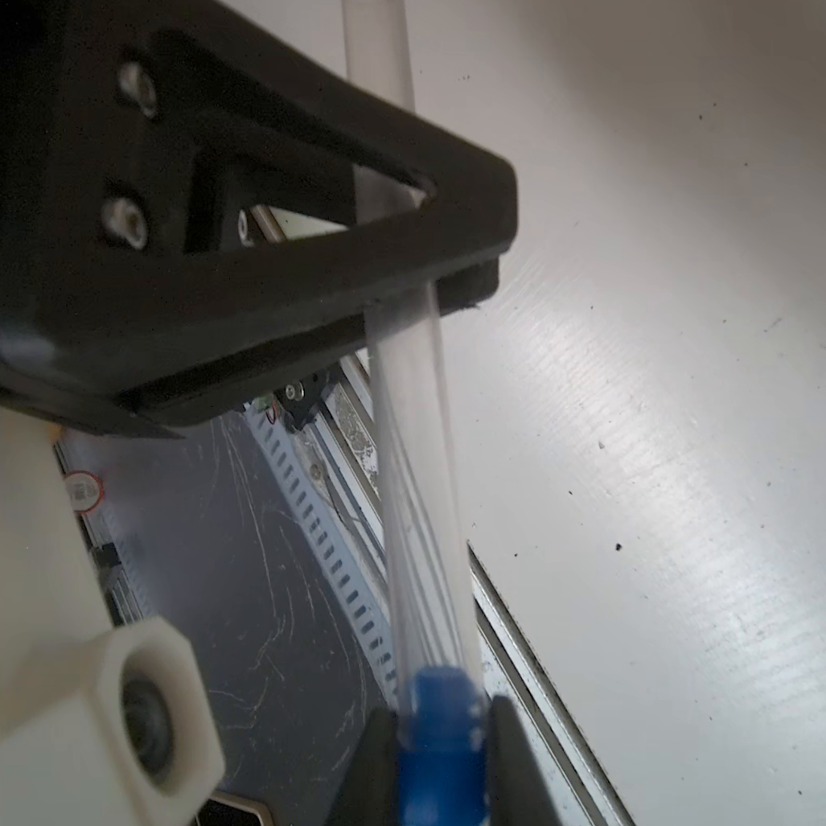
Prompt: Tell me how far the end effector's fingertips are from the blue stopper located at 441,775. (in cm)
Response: Roughly 1.5 centimetres.

